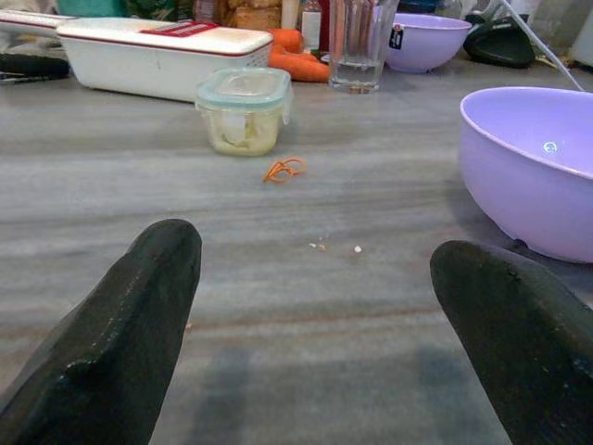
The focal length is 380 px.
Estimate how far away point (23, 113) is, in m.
0.342
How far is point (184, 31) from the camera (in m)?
0.378
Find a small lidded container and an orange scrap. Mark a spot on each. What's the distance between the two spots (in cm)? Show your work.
Small lidded container: at (246, 109), depth ≈ 26.1 cm
Orange scrap: at (283, 171), depth ≈ 27.5 cm
Offset across the image ≈ 4.8 cm
Depth offset = 27.5 - 26.1 = 1.4 cm
Total distance = √(offset across the image² + depth offset²) = √(4.8² + 1.4²) = 5.0 cm
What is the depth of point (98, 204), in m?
0.229
